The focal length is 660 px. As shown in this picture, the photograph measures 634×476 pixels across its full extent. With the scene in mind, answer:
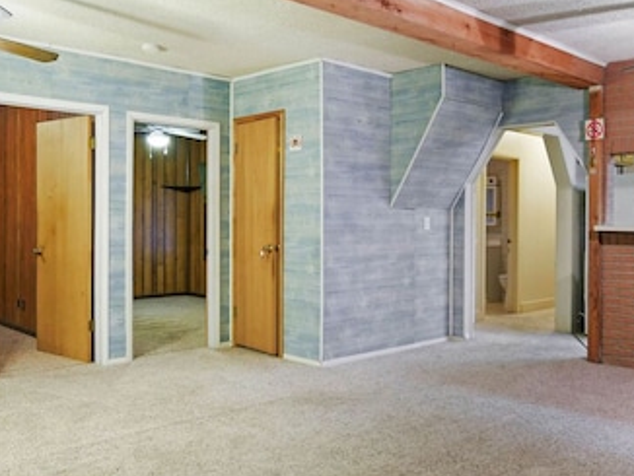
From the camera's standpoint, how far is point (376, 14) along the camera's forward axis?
346 cm

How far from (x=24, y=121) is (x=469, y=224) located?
15.1 ft

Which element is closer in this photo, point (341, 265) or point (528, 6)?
point (528, 6)

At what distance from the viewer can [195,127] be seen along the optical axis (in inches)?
239

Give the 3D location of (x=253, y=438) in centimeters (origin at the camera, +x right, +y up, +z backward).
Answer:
(-34, -109, -366)

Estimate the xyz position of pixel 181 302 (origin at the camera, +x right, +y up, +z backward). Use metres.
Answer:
(-1.94, -0.91, -9.54)

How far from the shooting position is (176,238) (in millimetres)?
10521

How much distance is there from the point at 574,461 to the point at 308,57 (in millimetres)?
3558

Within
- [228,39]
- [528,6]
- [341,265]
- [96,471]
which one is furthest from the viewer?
[341,265]

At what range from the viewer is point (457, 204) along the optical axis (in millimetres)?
6655

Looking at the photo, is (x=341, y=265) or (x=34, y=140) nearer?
(x=341, y=265)

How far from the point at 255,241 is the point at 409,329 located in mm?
1654

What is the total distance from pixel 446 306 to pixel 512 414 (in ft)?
8.40

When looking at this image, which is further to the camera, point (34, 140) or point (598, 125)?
point (34, 140)

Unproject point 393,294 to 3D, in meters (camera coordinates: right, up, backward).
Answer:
(0.71, -0.51, -6.07)

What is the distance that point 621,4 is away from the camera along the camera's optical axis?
12.8ft

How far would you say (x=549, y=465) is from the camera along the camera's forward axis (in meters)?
3.26

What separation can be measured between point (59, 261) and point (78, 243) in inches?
14.2

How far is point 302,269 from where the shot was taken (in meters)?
5.58

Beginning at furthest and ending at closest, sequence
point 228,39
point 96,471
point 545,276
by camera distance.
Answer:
point 545,276 → point 228,39 → point 96,471

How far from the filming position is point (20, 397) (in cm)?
449

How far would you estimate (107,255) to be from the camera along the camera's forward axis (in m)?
5.41

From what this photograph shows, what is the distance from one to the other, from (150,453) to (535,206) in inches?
263
